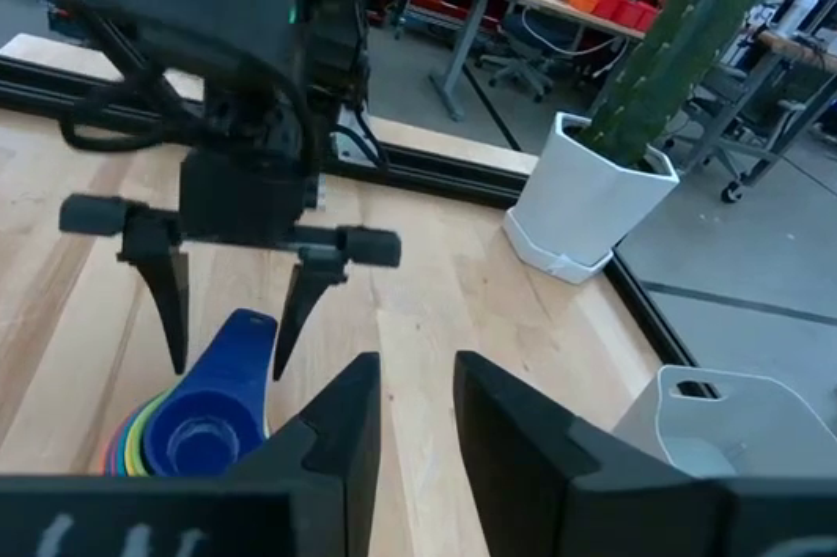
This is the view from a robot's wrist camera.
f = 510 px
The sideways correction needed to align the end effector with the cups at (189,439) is 9.3 centimeters to the left.
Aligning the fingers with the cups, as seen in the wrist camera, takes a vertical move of 9.5 centimeters down.
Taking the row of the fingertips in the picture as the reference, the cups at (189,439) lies below it.
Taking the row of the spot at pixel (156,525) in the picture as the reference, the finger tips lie above it.
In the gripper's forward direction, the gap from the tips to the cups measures 10.0 centimeters.
